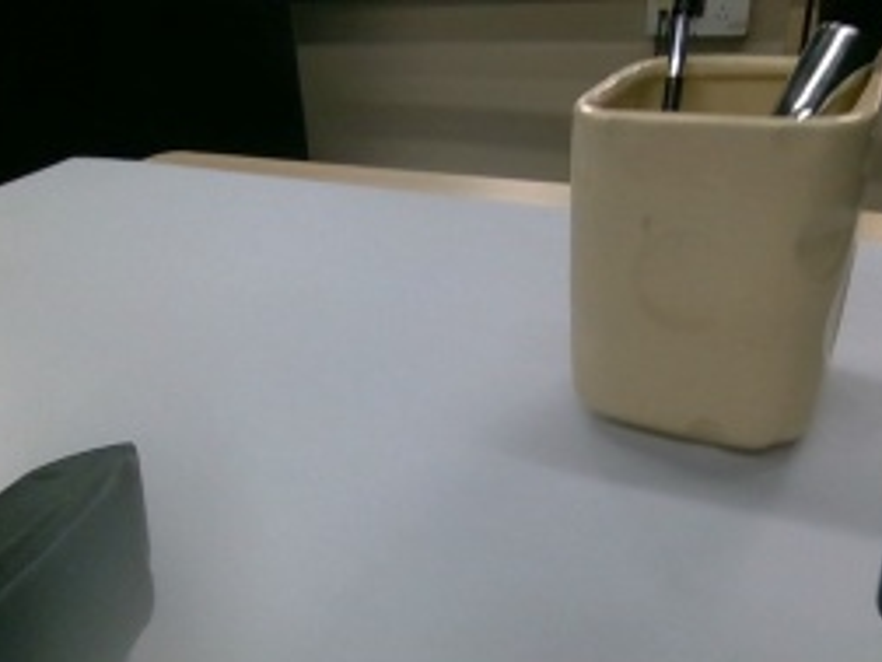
* **breadth of the holder:** 7.8 centimeters
* **the holder real-world length:** 13.1 centimeters
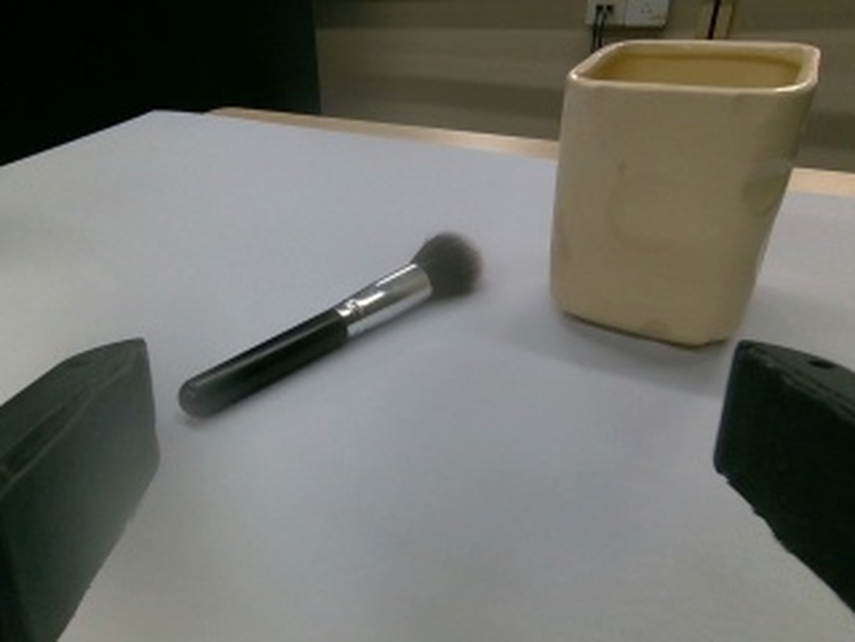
* **the cream square cup real-world length:** 13.2 centimeters
